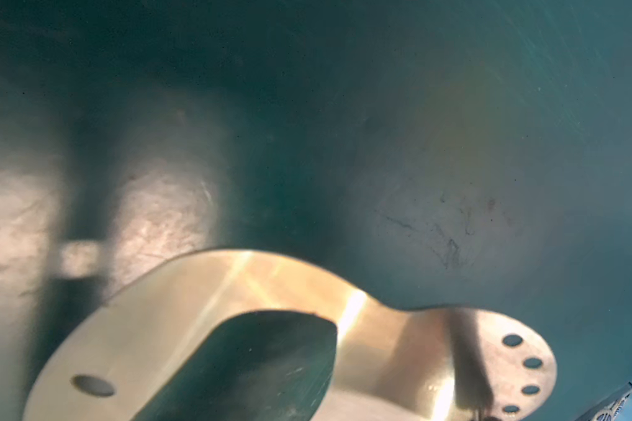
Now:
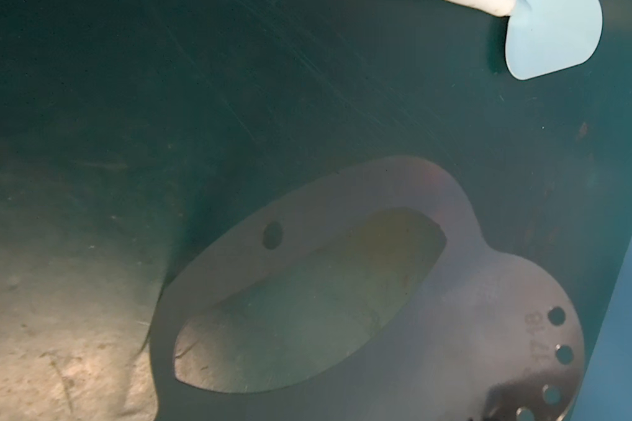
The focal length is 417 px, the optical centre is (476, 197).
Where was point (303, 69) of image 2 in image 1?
out of view
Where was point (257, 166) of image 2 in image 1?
[292, 42]
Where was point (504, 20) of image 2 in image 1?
out of view
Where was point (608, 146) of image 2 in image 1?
out of view
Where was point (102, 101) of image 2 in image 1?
out of view
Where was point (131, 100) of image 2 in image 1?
out of view
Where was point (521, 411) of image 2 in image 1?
moved
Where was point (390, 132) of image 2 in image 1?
out of view
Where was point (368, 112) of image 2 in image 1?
out of view
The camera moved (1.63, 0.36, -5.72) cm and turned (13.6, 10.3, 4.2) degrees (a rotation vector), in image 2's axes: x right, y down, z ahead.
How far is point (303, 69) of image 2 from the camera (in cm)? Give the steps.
Match in image 1: out of view, so can't triangulate
Depth ≈ 15.7 cm
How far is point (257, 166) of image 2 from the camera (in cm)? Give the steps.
Match in image 1: (292, 42)
Lens distortion: small, but non-square pixels can throw off triangulation
Depth ≈ 15.4 cm
